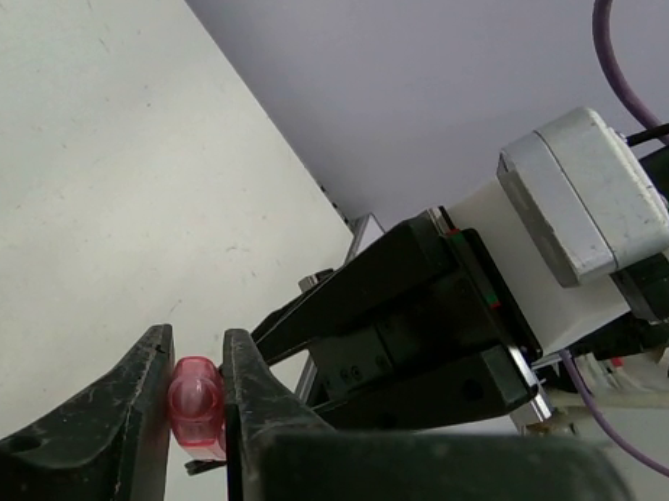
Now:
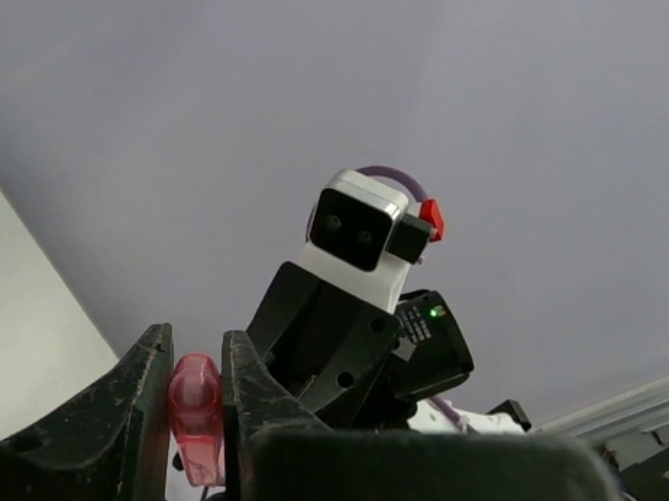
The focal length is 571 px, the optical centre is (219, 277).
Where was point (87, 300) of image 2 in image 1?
[272, 107]
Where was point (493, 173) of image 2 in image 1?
out of view
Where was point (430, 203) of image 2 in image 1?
moved
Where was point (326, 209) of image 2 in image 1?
moved
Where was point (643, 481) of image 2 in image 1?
out of view
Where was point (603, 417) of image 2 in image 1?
out of view
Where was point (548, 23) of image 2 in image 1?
out of view
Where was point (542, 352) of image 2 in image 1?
out of view
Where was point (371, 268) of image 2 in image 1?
moved
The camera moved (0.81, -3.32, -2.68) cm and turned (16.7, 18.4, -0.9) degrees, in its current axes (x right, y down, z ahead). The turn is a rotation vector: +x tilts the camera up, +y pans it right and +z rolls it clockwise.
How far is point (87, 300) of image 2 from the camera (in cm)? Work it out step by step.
Same point in image 1: (272, 107)
Lens distortion: small
Without the rotation = (272, 107) rotated by (-16.7, -18.4, 0.9) degrees = (88, 277)
Parallax in y = 277 - 300 = -23 px
Pixels from centre = 277 - 277 = 0 px
Depth = (focal length · move down - pixels from centre · move ahead) / parallax = (571 · (-3.32) - 0 · (-2.68)) / (-23) = (-1895.72 - 0) / (-23) = -1895.72 / (-23) = 82.4 cm
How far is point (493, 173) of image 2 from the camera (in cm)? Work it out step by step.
Same point in image 1: out of view, so can't triangulate
Depth ≈ 67.5 cm
